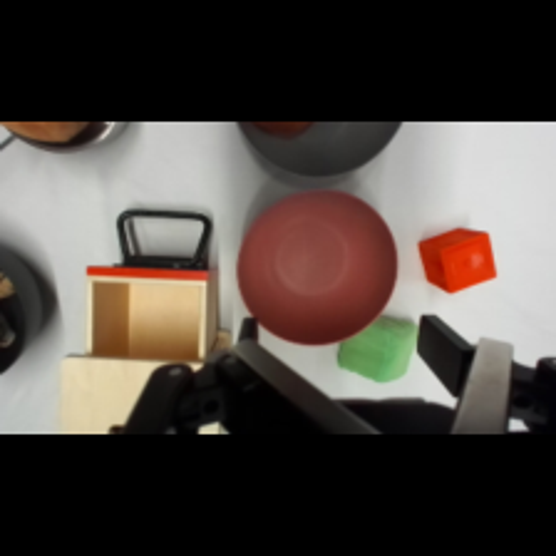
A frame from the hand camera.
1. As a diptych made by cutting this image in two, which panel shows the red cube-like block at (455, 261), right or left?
right
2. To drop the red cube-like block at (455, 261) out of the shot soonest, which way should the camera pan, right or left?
left
